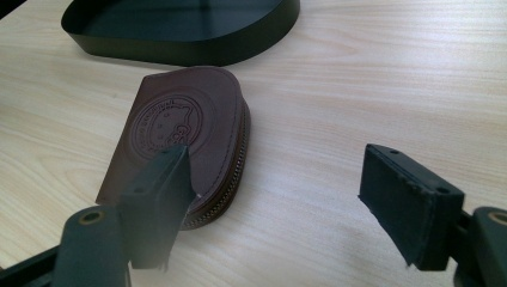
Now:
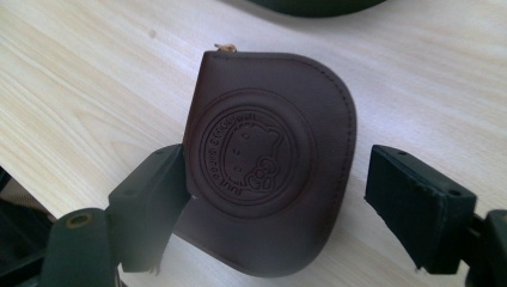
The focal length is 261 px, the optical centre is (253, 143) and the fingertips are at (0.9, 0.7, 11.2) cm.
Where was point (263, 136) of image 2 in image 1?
[179, 112]
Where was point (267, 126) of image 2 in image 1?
[182, 105]
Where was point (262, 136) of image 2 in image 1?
[178, 112]
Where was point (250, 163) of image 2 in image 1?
[169, 130]
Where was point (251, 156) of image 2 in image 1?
[170, 126]
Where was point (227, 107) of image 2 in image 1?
[154, 101]
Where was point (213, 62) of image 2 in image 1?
[147, 81]
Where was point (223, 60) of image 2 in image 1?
[154, 78]
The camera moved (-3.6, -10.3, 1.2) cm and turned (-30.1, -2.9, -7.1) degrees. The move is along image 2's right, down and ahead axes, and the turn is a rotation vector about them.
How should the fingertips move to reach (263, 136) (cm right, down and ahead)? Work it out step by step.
Same point in image 1: (179, 112)
Lens distortion: small
Corrected for the turn = (179, 112) rotated by (30.1, 2.9, 7.1) degrees = (192, -62)
Shift in y = -62 − 136 = -198 px
Pixels from centre = -62 − 143 = -205 px
Depth = (focal length × move down − pixels from centre × move ahead) ÷ shift = (261 × (-10.3) − (-205) × 1.2) ÷ (-198) = (-2688.3 − (-246)) ÷ (-198) = -2442.3 ÷ (-198) = 12.3 cm
Right of the camera = (x − centre x) × depth ÷ focal length = (263 − 253) × 12.3 ÷ 261 = 0.5 cm
Down from the camera = (y − centre y) × depth ÷ focal length = (136 − 143) × 12.3 ÷ 261 = -0.3 cm
Offset = (right, down, depth) − fingertips = (0.5, -0.3, 12.3) − (0.9, 0.7, 11.2) = (-0.4, -1.0, 1.1) cm
Would closing now pinch that exact spot? maybe
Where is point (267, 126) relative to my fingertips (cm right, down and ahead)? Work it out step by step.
Same point in image 1: (182, 105)
Lens distortion: small
Corrected for the turn = (182, 105) rotated by (30.1, 2.9, 7.1) degrees = (196, -73)
Shift in y = -73 − 126 = -199 px
Pixels from centre = -73 − 143 = -216 px
Depth = (focal length × move down − pixels from centre × move ahead) ÷ shift = (261 × (-10.3) − (-216) × 1.2) ÷ (-199) = (-2688.3 − (-259.2)) ÷ (-199) = -2429.1 ÷ (-199) = 12.2 cm
Right of the camera = (x − centre x) × depth ÷ focal length = (267 − 253) × 12.2 ÷ 261 = 0.7 cm
Down from the camera = (y − centre y) × depth ÷ focal length = (126 − 143) × 12.2 ÷ 261 = -0.8 cm
Offset = (right, down, depth) − fingertips = (0.7, -0.8, 12.2) − (0.9, 0.7, 11.2) = (-0.2, -1.5, 1.0) cm
Would closing now pinch that exact spot? maybe
